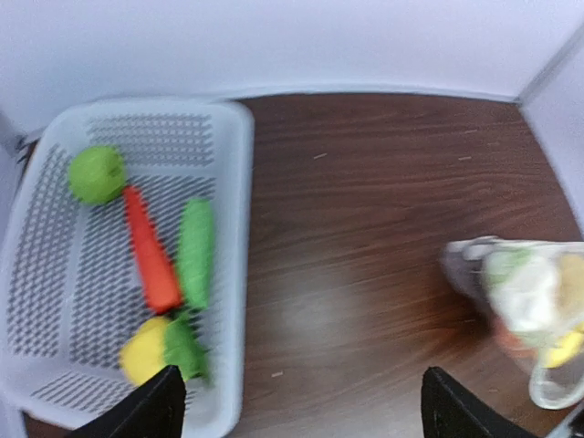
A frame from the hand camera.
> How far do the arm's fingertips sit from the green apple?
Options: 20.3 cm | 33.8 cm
33.8 cm
